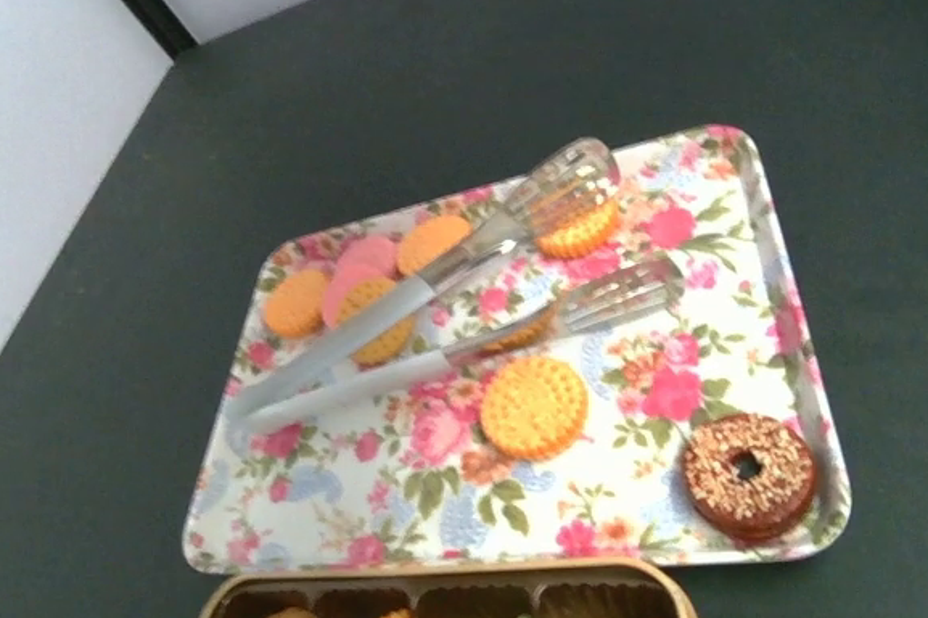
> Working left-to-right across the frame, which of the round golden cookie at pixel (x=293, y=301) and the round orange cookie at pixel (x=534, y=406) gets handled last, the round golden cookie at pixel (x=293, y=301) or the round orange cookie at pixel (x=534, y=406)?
the round orange cookie
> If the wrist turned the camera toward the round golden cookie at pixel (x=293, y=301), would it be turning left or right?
left
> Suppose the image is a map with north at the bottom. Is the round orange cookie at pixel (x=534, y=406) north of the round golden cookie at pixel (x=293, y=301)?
yes
